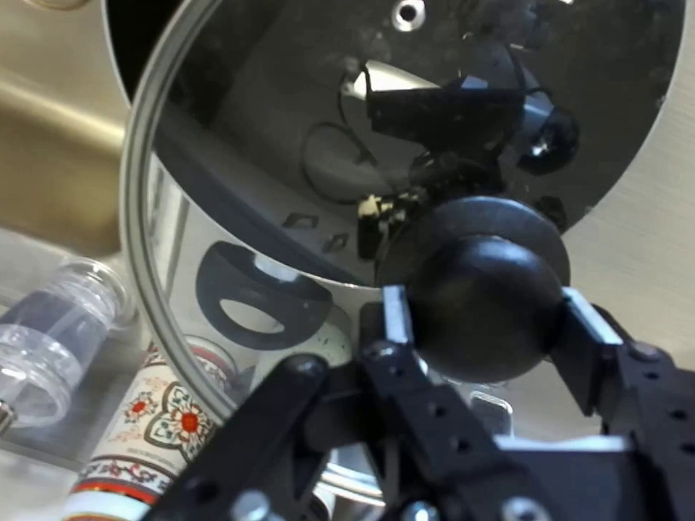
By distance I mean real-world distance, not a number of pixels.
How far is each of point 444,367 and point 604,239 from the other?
28.1 centimetres

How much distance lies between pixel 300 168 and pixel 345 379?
0.326ft

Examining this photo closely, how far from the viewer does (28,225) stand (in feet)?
1.62

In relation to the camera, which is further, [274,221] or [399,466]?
[274,221]

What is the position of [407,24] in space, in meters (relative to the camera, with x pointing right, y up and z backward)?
(0.020, 0.078, -0.176)

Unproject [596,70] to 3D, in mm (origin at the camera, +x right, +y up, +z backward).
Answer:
(86, 65, -178)

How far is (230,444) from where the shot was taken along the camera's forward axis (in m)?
0.10

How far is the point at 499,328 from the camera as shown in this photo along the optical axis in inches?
5.90

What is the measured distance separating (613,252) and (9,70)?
629 millimetres

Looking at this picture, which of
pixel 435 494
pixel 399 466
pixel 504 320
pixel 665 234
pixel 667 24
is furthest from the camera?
pixel 665 234

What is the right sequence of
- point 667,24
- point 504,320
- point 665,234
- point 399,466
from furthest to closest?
1. point 665,234
2. point 667,24
3. point 504,320
4. point 399,466

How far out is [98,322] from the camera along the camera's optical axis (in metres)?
0.49

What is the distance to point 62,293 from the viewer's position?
0.48 meters

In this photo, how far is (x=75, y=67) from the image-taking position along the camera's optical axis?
0.59 m

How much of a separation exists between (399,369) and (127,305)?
443mm

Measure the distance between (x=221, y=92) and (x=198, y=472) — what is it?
139 millimetres

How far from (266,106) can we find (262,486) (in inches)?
5.46

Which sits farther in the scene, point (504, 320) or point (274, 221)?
point (274, 221)

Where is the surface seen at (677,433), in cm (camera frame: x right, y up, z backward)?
(5.7, -3.0, -8.8)

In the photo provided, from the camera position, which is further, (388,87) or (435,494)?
(388,87)

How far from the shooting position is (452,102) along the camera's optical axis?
18.4 cm

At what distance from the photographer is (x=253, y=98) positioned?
19.0 centimetres

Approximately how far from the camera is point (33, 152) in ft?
1.84
